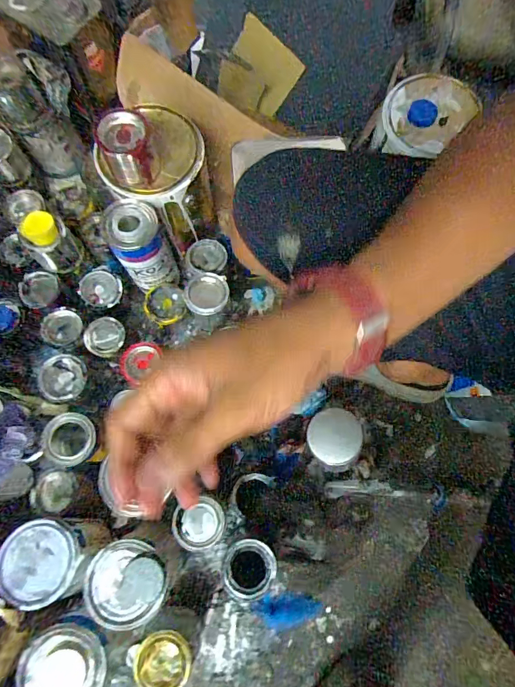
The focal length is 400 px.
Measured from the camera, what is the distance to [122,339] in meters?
0.674

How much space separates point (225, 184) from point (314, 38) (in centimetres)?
40.0

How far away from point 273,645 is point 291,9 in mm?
1137

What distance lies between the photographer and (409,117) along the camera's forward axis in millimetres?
611

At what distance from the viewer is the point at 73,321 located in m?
0.680

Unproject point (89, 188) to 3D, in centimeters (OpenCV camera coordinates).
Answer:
(-30.9, -28.5, 73.8)

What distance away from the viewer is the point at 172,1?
78.5 cm

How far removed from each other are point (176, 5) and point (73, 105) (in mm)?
316

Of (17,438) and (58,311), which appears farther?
(58,311)

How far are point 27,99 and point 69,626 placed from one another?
793mm

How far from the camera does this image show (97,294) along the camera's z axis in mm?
689

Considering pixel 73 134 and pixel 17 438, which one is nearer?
pixel 17 438

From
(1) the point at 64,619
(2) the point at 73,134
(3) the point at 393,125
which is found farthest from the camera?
(2) the point at 73,134

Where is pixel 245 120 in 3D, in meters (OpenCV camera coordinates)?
(-0.020, -0.372, 0.661)

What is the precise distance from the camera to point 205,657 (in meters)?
0.610

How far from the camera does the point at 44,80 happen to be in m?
0.647

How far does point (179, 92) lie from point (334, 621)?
0.911m

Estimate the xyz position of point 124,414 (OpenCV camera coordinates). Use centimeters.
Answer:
(-7.6, 4.1, 22.8)

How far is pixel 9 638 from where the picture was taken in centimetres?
50.0

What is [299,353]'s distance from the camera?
225mm

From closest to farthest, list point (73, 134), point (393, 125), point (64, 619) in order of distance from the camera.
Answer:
point (64, 619) < point (393, 125) < point (73, 134)

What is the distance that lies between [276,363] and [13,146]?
0.752 metres

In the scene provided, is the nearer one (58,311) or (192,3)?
(58,311)
